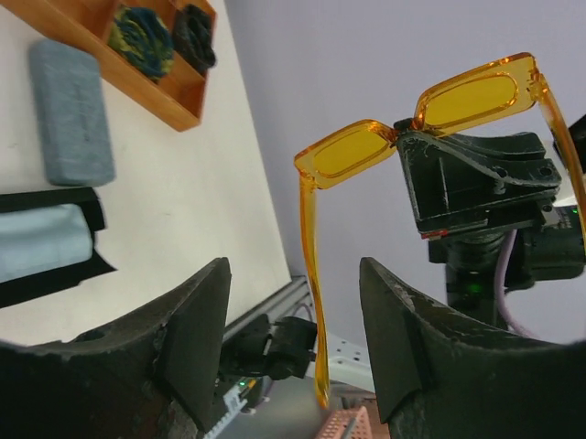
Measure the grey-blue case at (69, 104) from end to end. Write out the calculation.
Real span ≈ 16.3 cm
Edge pixels: (60, 43), (82, 185)
Span in the image = √((82 − 60)² + (185 − 43)²) = 144 px
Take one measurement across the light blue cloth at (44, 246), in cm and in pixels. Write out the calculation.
Real span ≈ 6.5 cm
Edge pixels: (39, 209), (47, 269)
Span in the image = √((47 − 39)² + (269 − 209)²) = 61 px
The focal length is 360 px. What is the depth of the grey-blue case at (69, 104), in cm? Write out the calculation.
Depth = focal length × real span / span in the image = 360 × 16.3 / 144 = 40.8 cm
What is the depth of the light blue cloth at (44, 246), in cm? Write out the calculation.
Depth = focal length × real span / span in the image = 360 × 6.5 / 61 = 38.4 cm
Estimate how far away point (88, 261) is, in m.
0.404
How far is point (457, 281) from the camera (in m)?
0.371
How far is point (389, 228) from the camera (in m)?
0.788
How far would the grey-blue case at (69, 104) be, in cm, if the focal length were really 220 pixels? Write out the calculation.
Depth = focal length × real span / span in the image = 220 × 16.3 / 144 = 24.9 cm
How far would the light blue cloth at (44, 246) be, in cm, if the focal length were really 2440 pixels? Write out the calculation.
Depth = focal length × real span / span in the image = 2440 × 6.5 / 61 = 260.0 cm
